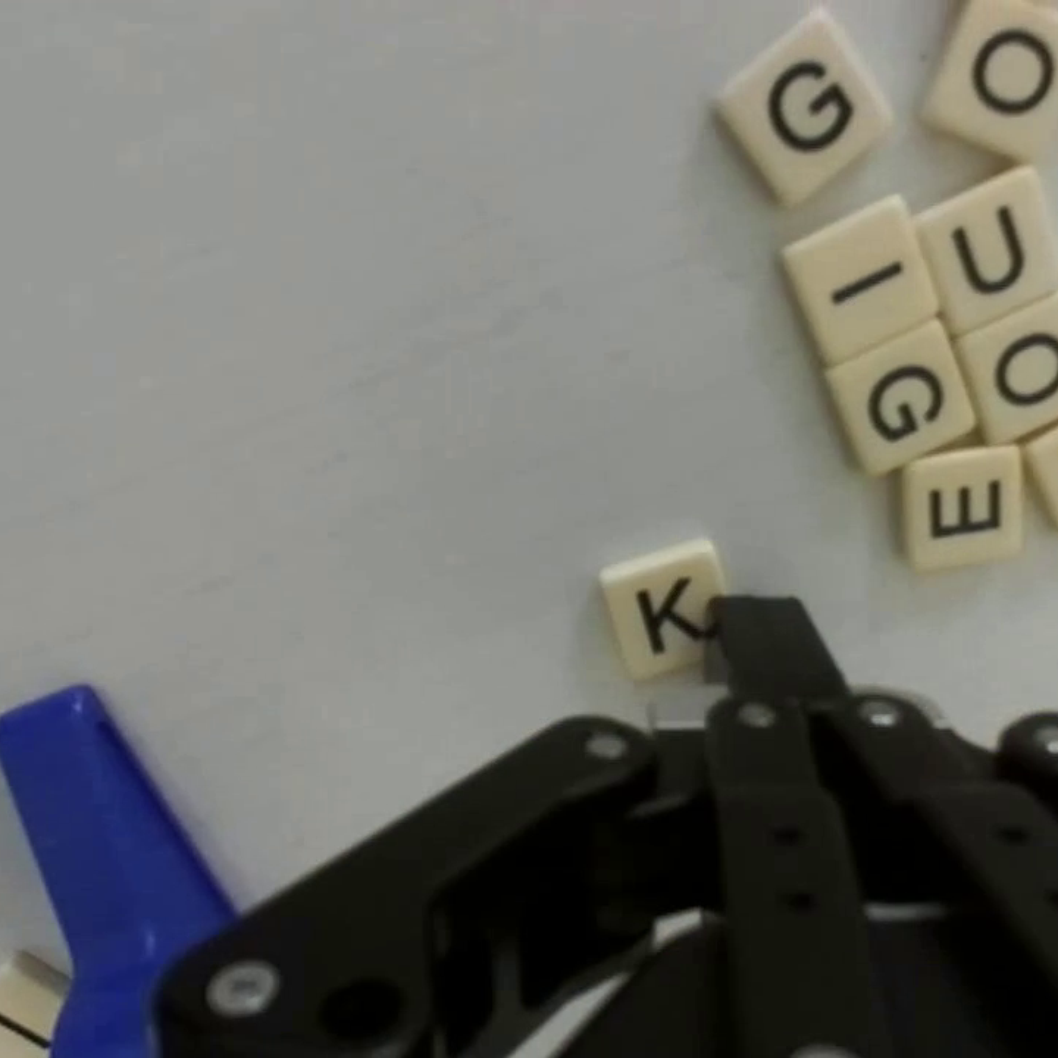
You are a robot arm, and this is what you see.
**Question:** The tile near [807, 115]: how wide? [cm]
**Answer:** 2.0 centimeters

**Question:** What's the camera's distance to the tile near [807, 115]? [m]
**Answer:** 0.150 meters

